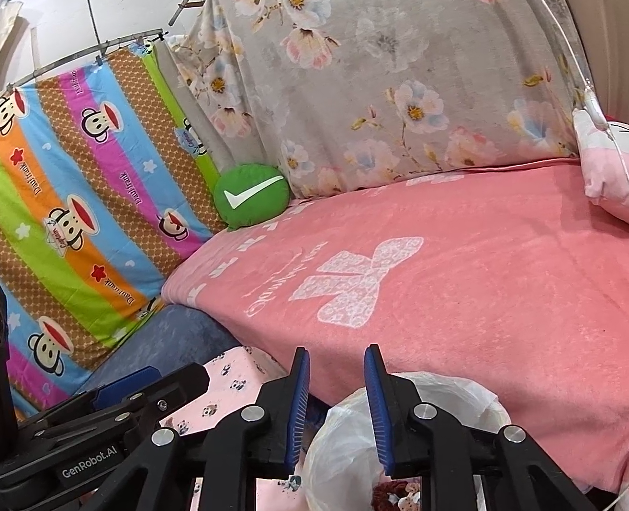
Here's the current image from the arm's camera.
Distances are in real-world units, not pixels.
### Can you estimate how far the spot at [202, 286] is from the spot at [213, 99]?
80.5 cm

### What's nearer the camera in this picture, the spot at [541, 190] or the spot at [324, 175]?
the spot at [541, 190]

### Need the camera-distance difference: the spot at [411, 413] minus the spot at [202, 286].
-84.3 cm

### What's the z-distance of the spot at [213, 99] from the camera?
111.1 cm

